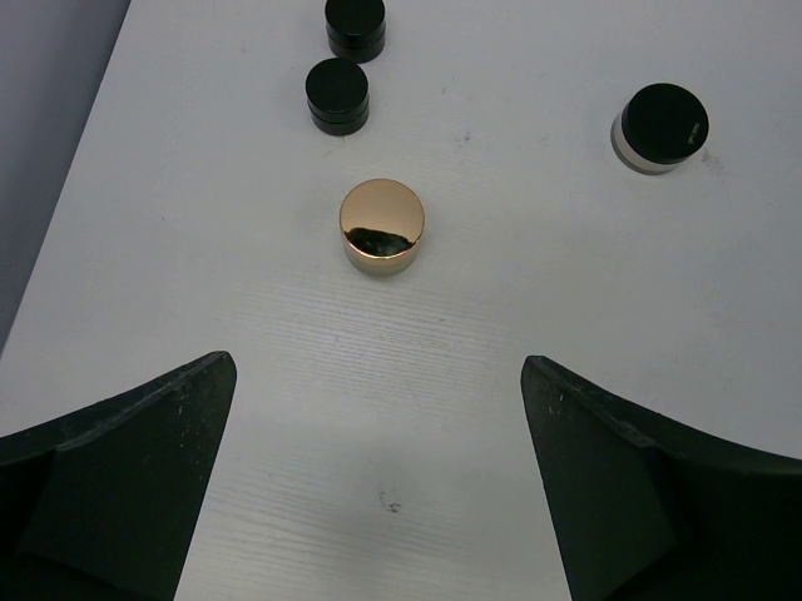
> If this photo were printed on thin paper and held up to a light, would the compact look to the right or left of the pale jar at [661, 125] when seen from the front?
left
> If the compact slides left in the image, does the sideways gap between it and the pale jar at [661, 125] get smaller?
no
